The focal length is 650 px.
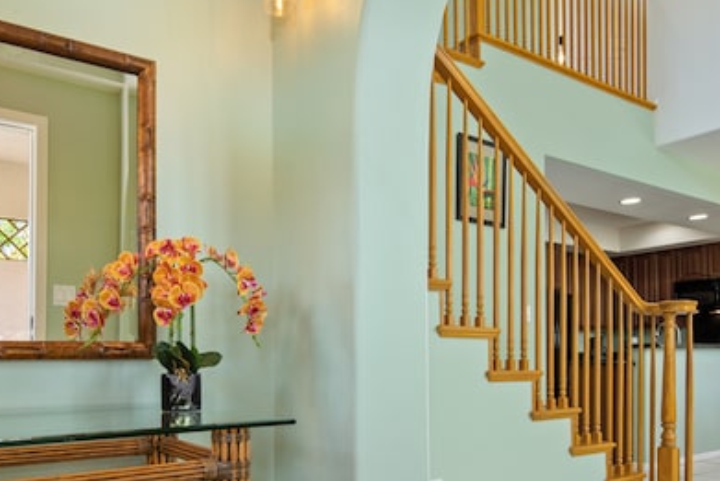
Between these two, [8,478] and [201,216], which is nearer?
[8,478]

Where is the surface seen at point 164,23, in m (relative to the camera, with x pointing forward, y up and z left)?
(2.14, 0.70, 0.63)

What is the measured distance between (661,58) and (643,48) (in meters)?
0.18

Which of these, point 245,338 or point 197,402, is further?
point 245,338

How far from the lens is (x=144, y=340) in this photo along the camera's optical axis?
1.97m

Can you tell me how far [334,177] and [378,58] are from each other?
0.36 meters

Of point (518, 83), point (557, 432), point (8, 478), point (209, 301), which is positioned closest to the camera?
point (8, 478)

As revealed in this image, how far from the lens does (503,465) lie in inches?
109

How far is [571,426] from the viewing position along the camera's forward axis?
119 inches

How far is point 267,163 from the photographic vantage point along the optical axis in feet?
7.49

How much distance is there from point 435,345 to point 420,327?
0.74 meters

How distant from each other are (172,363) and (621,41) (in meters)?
4.84

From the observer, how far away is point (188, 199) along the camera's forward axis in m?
2.12

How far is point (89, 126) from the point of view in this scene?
6.55 feet

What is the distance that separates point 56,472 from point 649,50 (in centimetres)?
547

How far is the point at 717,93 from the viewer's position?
5.02m

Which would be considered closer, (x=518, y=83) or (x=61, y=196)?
(x=61, y=196)

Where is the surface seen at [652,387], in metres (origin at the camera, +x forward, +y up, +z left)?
(3.49, -0.81, -1.60)

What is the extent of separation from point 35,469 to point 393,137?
138 cm

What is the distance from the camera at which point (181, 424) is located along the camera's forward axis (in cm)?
142

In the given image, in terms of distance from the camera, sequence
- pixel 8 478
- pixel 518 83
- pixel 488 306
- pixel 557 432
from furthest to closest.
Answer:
pixel 518 83
pixel 488 306
pixel 557 432
pixel 8 478

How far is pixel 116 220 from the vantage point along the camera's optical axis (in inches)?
78.3

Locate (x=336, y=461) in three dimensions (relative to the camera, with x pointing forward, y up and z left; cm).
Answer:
(180, -63, 7)
